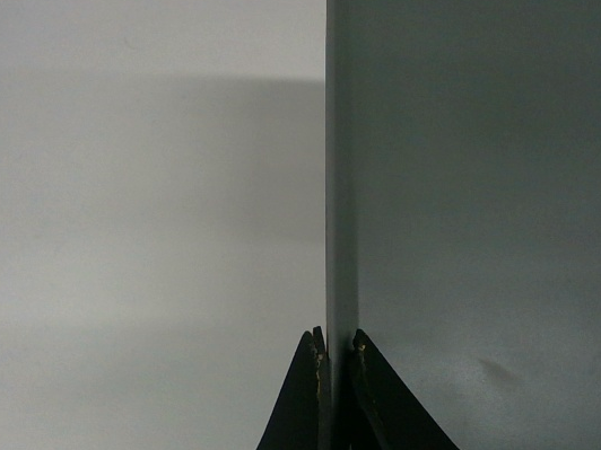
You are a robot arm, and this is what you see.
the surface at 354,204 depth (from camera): 135mm
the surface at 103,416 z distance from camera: 214mm
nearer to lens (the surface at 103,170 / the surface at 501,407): the surface at 501,407
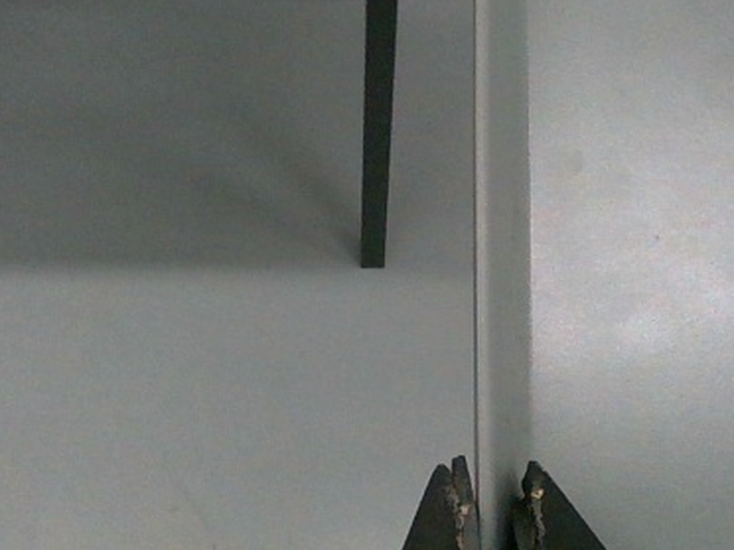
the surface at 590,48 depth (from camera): 129mm
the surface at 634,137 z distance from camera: 121mm
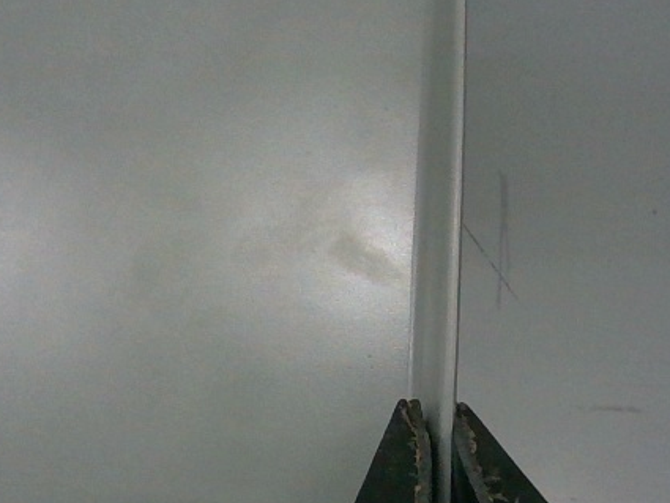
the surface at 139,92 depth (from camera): 143mm
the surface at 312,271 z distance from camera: 118mm
